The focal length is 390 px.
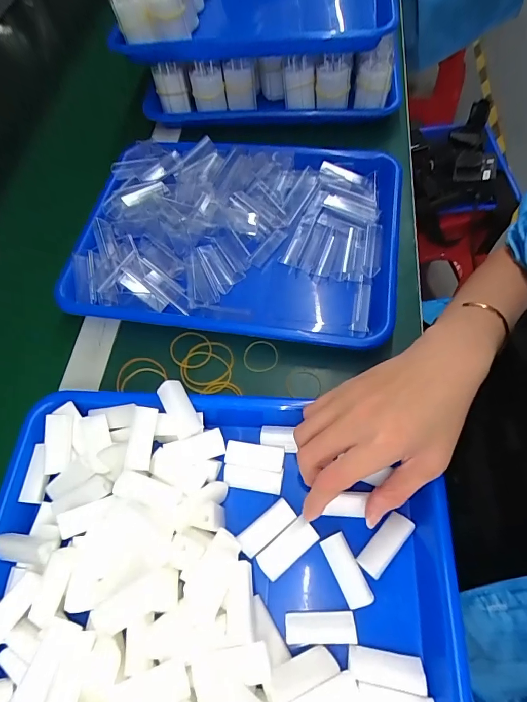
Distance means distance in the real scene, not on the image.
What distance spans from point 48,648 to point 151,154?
453 millimetres

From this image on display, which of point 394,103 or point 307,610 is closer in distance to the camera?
point 307,610

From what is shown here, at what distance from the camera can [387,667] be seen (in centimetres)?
24.4

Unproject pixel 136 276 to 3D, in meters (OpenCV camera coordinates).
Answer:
(-0.128, -0.075, 0.393)

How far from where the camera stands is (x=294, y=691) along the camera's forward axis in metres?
0.234

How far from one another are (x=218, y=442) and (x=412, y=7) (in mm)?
1401

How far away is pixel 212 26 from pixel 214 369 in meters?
0.473

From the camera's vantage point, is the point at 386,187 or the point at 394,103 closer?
the point at 386,187

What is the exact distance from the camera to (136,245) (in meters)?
0.403

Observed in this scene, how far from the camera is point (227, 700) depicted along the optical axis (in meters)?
0.221

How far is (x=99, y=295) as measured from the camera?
0.395 m

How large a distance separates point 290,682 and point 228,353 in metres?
0.247

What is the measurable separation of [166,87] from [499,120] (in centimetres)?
151.2

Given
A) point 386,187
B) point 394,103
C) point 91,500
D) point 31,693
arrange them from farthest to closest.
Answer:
point 394,103
point 386,187
point 91,500
point 31,693

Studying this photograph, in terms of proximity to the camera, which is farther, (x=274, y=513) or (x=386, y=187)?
(x=386, y=187)

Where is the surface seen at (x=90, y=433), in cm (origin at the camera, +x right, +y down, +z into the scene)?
(-14.0, 6.7, 31.6)

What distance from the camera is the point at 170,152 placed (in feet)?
1.455

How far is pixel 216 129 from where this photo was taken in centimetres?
51.1

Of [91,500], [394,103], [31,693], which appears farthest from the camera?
[394,103]

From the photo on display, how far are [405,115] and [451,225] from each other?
0.344m

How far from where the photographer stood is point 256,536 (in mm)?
285

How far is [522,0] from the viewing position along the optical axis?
1.293 m

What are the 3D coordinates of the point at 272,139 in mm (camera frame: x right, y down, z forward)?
(12, -275, 507)
